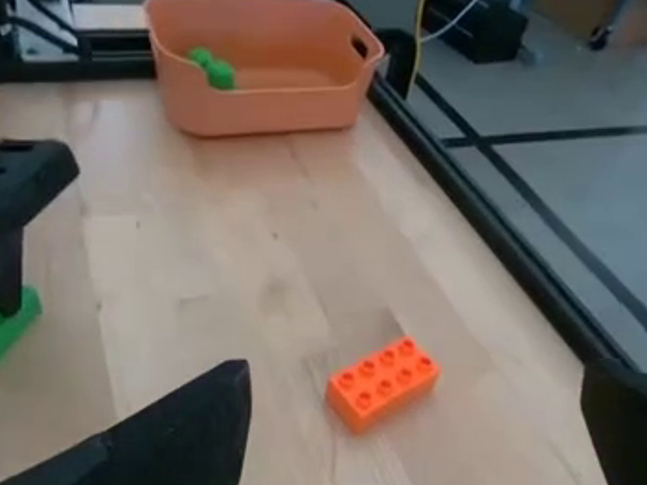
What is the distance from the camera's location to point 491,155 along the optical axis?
2.238 metres

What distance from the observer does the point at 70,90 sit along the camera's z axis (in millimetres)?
568

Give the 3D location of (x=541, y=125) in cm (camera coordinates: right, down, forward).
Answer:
(92.2, -49.0, 248.4)

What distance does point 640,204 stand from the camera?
212.8cm

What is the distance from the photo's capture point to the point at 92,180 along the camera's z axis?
47.2 centimetres

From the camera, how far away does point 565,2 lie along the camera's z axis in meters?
3.286

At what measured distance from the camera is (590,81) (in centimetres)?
290.5

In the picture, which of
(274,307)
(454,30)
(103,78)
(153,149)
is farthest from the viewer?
(454,30)

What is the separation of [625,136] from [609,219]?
683 mm

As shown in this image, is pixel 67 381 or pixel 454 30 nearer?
pixel 67 381

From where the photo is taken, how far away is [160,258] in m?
0.418

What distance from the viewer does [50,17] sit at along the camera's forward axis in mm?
596

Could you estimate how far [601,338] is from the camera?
1.286 feet

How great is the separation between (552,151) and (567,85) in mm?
689

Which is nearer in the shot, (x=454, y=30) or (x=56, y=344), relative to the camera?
(x=56, y=344)

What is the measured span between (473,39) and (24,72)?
8.519ft

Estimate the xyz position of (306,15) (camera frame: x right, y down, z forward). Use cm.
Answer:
(-1.6, -22.4, 60.5)

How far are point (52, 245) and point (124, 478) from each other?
388 mm

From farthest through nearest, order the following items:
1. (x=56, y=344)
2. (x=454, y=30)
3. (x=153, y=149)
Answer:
(x=454, y=30) → (x=153, y=149) → (x=56, y=344)

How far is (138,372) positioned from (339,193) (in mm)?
229

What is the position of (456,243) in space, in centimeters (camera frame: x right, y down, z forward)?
(10.8, 0.1, 47.5)

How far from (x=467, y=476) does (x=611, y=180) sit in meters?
2.191

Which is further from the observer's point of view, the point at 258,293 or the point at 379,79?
the point at 379,79
